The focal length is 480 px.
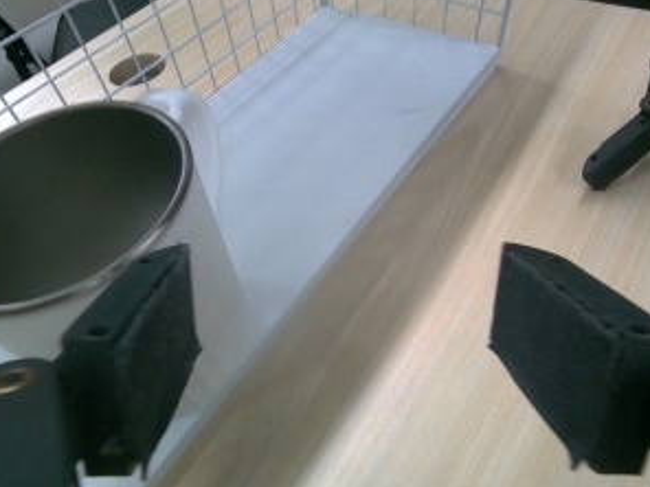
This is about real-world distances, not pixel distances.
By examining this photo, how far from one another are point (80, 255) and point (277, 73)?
0.681 ft

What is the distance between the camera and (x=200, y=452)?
20.0cm

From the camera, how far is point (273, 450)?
0.20 metres

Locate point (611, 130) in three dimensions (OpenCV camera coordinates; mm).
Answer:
(175, -69, 301)

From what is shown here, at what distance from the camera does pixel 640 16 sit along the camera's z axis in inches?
14.73

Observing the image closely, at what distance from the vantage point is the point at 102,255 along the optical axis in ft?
0.65

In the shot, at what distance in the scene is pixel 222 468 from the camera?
0.643ft

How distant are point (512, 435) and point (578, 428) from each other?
0.441ft

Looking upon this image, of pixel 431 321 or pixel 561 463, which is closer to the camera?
pixel 561 463

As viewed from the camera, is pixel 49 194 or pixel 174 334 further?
pixel 49 194

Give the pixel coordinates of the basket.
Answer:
(273,16)

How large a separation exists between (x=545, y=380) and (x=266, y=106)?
27.1 cm

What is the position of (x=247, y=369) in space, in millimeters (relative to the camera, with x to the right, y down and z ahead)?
(-36, 57, 214)

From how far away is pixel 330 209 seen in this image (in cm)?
25.8

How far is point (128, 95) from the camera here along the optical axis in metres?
0.37

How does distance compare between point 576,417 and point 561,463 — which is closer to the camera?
point 576,417

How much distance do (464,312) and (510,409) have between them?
48 millimetres

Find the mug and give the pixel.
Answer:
[69,229]

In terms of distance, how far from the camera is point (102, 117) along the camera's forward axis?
16.5 cm
